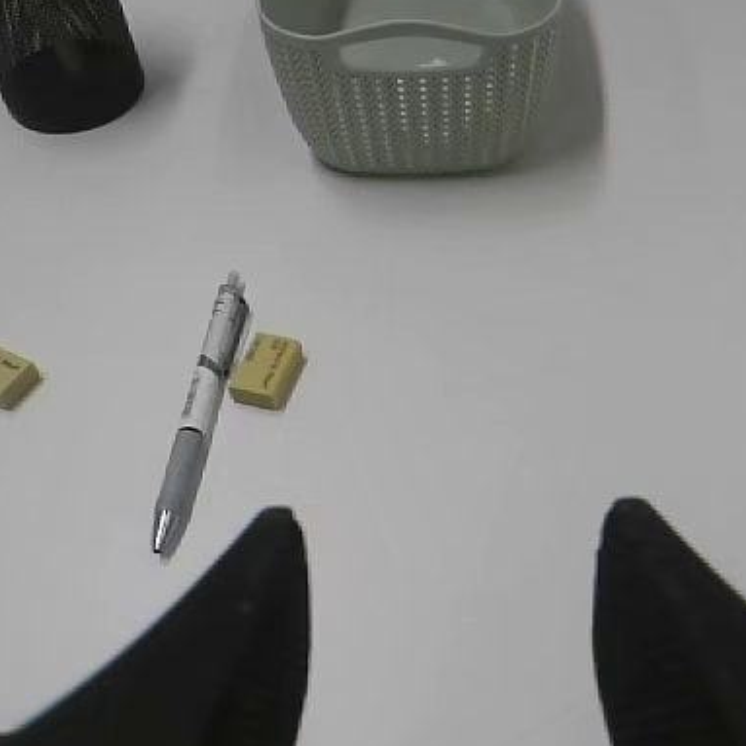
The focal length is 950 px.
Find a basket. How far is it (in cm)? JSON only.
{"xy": [464, 67], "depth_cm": 43.5}
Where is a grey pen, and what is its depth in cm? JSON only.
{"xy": [230, 316], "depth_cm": 43.0}
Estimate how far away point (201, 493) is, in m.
0.38
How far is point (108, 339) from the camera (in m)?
0.43
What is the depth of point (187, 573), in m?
0.36
